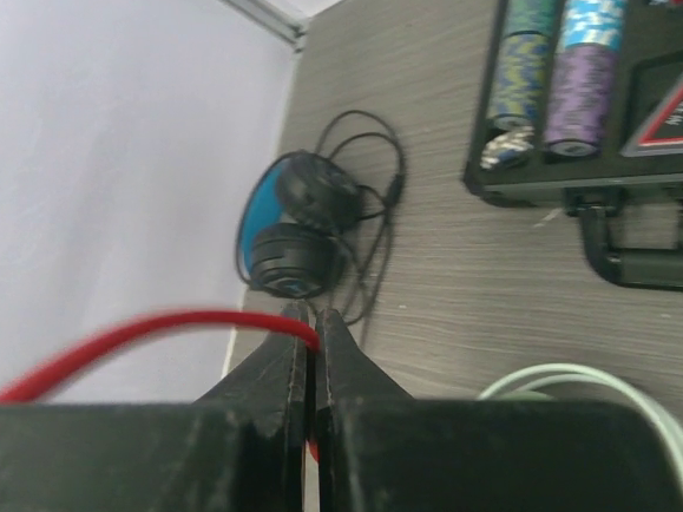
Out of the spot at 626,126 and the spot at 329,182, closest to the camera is the spot at 626,126.
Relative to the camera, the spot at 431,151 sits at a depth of 53 centimeters.
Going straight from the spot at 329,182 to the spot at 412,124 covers 11 centimeters.
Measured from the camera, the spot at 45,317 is 63 centimeters away.
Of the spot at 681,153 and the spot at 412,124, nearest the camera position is the spot at 681,153.
